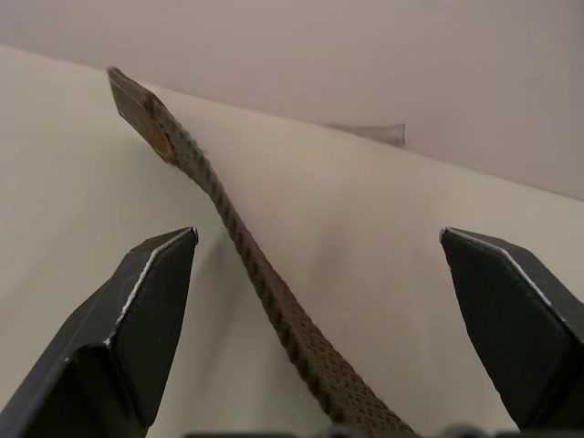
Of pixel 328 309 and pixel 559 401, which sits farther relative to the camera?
pixel 328 309

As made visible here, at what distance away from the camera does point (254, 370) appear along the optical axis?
3.58 inches

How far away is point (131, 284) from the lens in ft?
0.215

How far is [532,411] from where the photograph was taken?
6.4 cm

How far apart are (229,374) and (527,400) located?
0.064m

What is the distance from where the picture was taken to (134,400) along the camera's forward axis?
0.210ft

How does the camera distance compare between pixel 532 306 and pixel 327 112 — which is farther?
pixel 327 112

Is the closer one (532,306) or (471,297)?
(532,306)

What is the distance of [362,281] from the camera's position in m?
0.118

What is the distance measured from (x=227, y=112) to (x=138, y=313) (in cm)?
12.3

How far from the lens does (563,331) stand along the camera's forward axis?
59 mm

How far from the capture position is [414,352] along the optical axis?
9.9 centimetres

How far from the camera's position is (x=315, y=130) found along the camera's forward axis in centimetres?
16.7

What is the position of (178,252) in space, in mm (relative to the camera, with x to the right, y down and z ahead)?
(-27, 8, 85)

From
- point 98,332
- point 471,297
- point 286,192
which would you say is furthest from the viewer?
point 286,192

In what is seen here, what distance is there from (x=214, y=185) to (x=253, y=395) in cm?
5.9

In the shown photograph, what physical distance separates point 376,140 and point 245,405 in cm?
12.5

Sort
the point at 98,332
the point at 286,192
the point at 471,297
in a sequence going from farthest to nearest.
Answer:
the point at 286,192, the point at 471,297, the point at 98,332

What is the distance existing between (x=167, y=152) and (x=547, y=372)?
0.126 m

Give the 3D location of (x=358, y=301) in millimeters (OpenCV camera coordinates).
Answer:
(21, 26, 112)

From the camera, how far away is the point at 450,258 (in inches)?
3.79

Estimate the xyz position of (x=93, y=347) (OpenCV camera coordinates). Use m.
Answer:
(-0.031, 0.020, 0.056)
